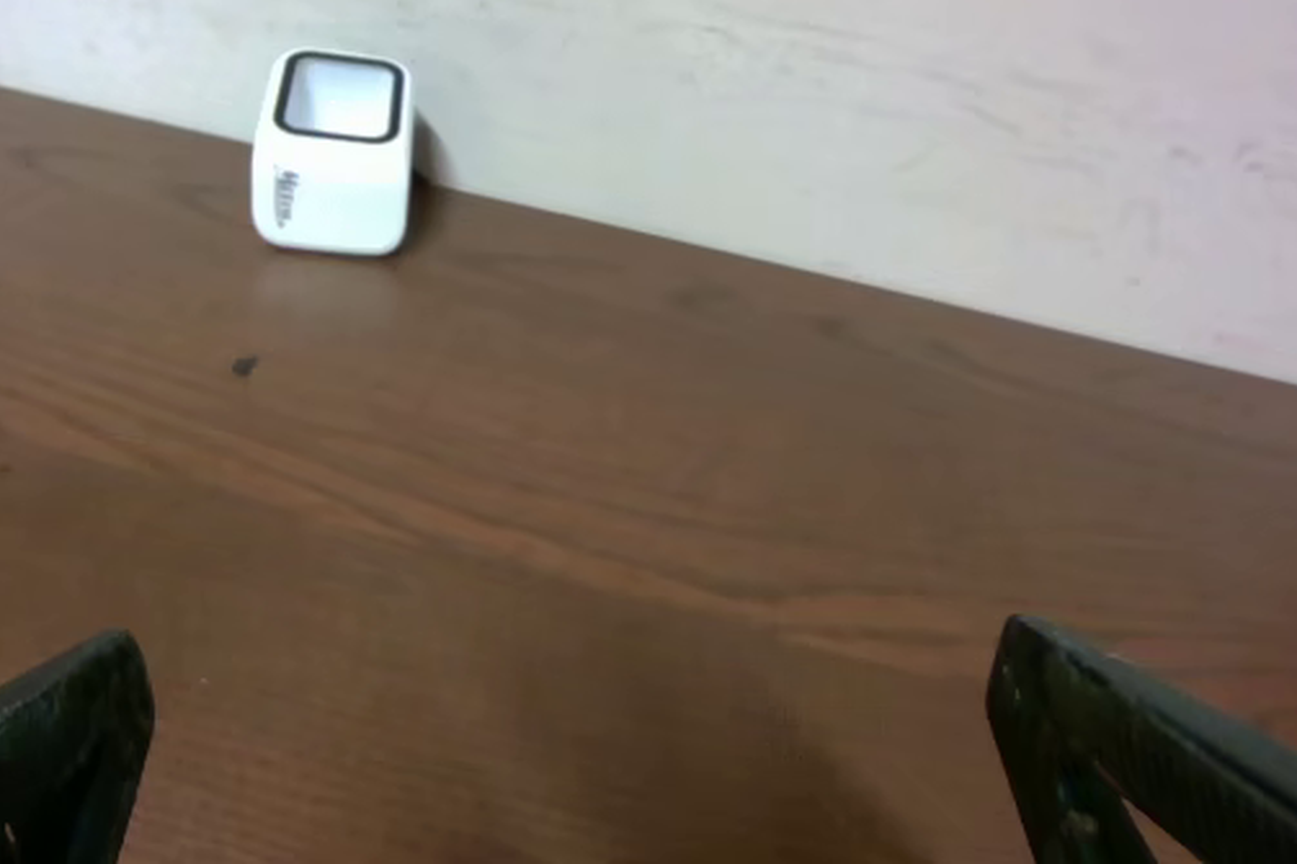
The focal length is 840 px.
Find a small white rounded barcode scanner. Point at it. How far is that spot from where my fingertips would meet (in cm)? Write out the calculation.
Where the fingertips would meet: at (552, 703), depth ≈ 9.5 cm
Small white rounded barcode scanner: at (336, 119), depth ≈ 49.0 cm
Ahead = object depth − fingertip depth = 49.0 − 9.5 = 39.5 cm
Right of the fingertips ≈ -12.8 cm
Down from the fingertips ≈ -19.7 cm
Straight-line distance = √(ahead² + right² + down²) = √(39.5² + (-12.8)² + (-19.7)²) = 46.0 cm
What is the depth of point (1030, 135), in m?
0.507
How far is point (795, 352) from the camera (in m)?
0.483
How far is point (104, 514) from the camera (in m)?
0.303
